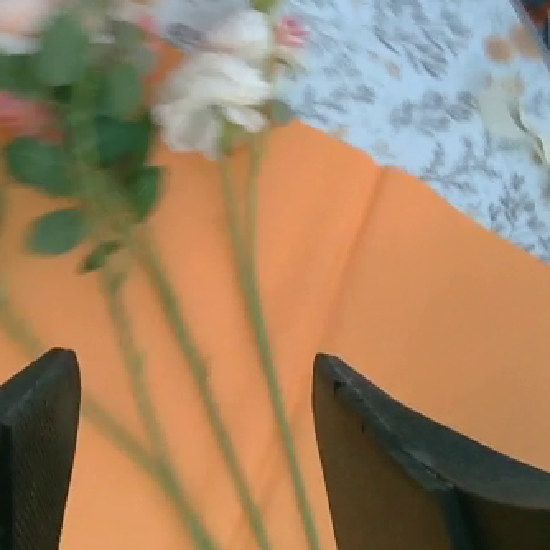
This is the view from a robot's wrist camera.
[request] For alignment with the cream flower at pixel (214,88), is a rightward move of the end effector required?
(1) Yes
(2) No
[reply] 1
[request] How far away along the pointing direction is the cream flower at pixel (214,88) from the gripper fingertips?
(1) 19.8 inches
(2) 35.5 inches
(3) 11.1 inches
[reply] 3
